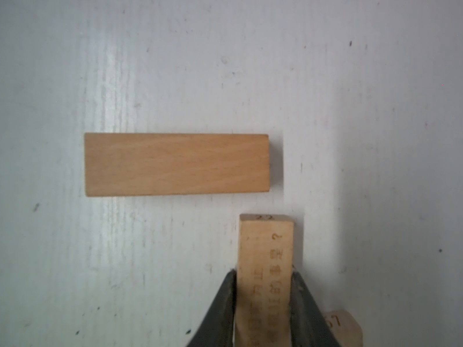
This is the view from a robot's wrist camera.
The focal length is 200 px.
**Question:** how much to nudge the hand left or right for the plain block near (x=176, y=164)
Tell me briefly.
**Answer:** Around 0.035 meters left.

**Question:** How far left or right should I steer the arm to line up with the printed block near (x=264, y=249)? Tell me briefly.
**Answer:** Approximately 0.002 meters right.

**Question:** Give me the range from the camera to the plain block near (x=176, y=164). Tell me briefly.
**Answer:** Around 0.082 meters.

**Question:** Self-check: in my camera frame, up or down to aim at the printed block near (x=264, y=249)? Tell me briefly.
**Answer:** In the picture, up.

